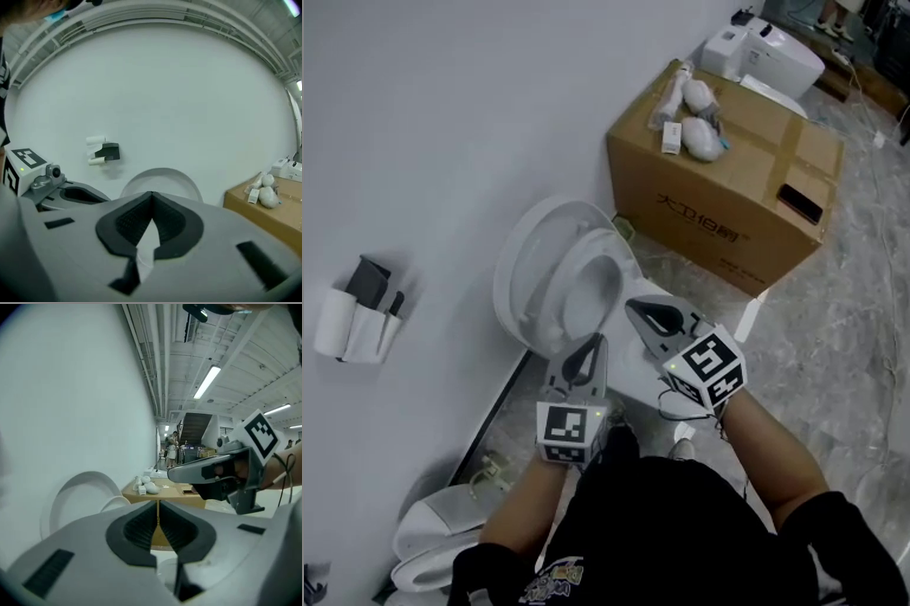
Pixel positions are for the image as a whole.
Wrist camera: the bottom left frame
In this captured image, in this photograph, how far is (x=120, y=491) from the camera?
0.38 meters

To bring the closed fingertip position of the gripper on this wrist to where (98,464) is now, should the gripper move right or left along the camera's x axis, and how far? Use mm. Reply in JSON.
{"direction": "left", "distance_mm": 360}

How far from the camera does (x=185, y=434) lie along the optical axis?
14.846 ft

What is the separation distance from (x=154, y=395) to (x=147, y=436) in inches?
47.39

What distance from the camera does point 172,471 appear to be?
12.8 centimetres

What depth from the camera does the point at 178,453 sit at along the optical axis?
15.745ft

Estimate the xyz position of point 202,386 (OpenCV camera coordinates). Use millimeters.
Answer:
(1172, -1601, 1573)

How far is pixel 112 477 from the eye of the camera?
70.6cm

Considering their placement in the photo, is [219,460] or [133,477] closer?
[219,460]

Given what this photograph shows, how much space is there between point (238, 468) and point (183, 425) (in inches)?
176.95

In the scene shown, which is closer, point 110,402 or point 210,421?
point 110,402

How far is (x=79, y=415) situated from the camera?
372mm

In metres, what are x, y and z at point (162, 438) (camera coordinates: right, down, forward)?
(0.680, -1.005, 5.200)

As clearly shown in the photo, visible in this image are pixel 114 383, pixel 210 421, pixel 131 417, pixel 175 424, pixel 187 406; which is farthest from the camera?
pixel 175 424

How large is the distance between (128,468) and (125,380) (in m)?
1.02

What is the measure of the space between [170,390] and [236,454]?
9.918 ft

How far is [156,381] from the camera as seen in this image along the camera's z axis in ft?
5.61

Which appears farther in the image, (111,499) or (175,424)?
(175,424)

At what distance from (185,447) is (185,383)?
2.50 m

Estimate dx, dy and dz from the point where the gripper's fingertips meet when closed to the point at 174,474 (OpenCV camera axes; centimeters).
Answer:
(2.0, -2.5, 1.8)

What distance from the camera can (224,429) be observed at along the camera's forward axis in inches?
135.64

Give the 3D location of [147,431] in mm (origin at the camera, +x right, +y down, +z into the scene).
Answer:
(-86, -601, 2251)

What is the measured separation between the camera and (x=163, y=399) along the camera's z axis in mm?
2434

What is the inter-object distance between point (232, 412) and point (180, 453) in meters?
3.08

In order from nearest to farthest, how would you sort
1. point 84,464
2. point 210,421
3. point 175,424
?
point 84,464, point 210,421, point 175,424

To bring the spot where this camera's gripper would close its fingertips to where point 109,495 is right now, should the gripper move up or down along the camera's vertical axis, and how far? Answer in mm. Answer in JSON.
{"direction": "down", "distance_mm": 115}

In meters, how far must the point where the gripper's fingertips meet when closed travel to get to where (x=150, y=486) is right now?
0.76
